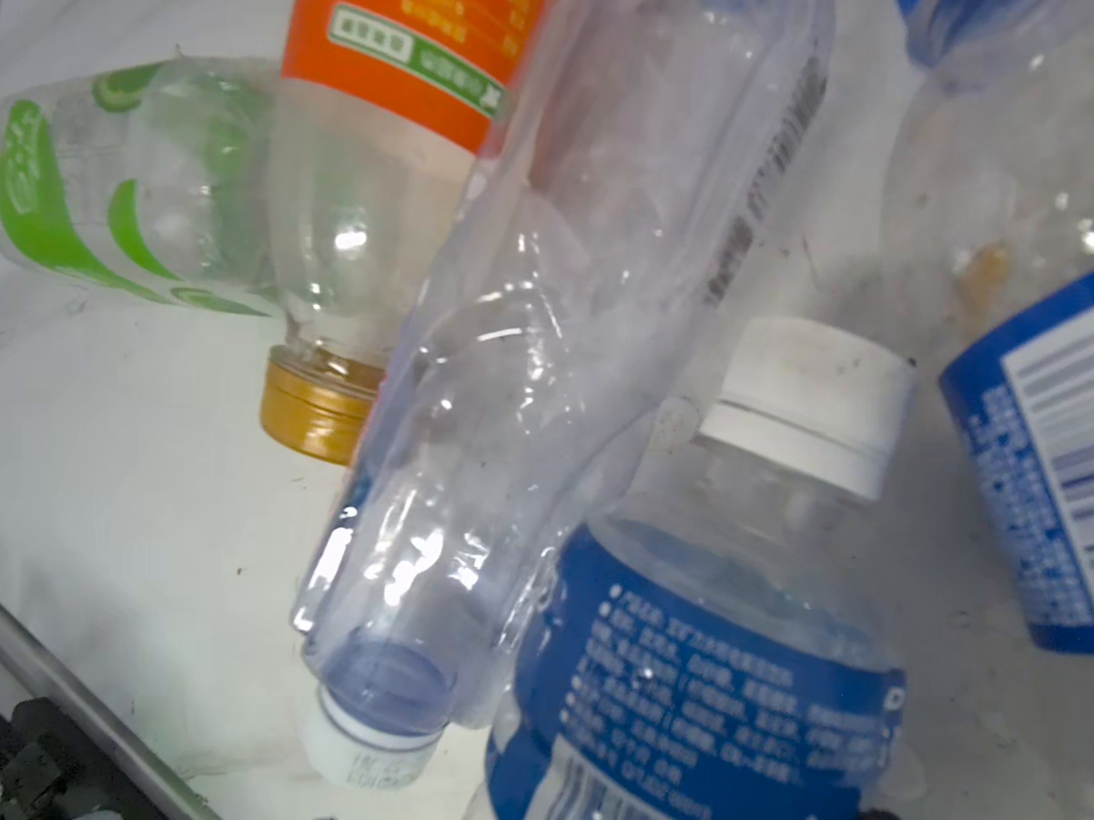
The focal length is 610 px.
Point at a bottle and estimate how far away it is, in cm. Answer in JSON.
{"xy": [698, 723], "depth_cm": 8.3}
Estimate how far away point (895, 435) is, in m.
0.094
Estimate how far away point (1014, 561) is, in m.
0.089
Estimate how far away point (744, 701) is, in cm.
8.1
